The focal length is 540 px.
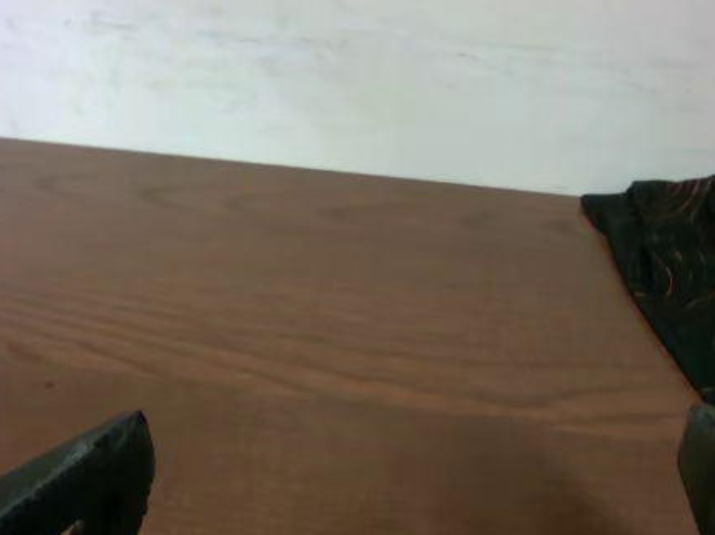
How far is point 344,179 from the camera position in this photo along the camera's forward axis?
1.966 ft

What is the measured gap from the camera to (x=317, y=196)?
565mm

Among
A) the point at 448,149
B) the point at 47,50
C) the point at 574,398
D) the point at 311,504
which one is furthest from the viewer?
the point at 47,50

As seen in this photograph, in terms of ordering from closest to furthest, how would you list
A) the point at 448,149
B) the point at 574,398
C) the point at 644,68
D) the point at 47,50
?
1. the point at 574,398
2. the point at 644,68
3. the point at 448,149
4. the point at 47,50

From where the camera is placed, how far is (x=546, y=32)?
19.02 inches

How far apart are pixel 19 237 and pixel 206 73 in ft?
0.798

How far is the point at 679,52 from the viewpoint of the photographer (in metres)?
0.462

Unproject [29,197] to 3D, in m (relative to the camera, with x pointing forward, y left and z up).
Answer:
(0.549, 0.314, 0.068)

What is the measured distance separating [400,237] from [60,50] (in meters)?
0.436

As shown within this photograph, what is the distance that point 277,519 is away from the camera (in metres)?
0.264

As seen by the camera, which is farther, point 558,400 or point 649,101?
point 649,101

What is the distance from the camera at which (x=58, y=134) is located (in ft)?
2.199

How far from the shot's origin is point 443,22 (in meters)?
0.502

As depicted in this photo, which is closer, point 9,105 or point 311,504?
point 311,504

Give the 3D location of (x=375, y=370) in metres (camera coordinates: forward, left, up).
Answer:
(0.348, -0.013, -0.066)

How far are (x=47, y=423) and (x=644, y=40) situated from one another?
54.6 cm

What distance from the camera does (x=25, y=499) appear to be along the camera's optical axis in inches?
2.82

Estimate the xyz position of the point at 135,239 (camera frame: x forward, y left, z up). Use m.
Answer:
(0.483, 0.189, 0.025)

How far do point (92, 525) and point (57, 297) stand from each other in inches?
14.53

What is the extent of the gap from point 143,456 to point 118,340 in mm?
298

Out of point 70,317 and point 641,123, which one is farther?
point 641,123

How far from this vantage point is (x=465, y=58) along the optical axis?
51.4 cm

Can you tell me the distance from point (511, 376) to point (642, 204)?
253 millimetres
